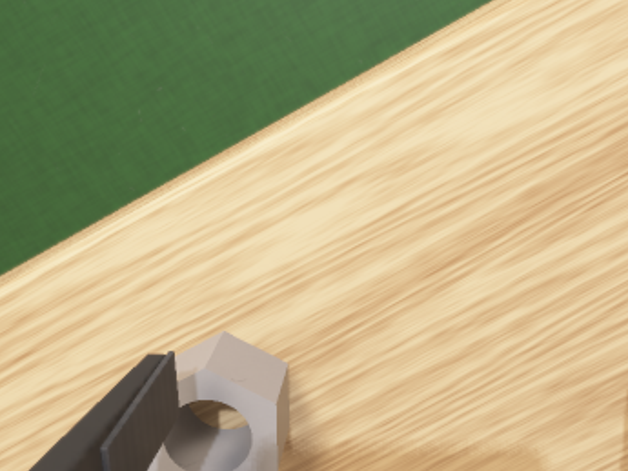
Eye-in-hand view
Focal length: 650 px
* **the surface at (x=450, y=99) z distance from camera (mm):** 148
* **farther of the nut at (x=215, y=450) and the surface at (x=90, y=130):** surface at (x=90, y=130)
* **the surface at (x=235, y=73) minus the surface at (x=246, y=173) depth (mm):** 790
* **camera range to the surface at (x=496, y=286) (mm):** 164
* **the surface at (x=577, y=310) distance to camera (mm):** 164
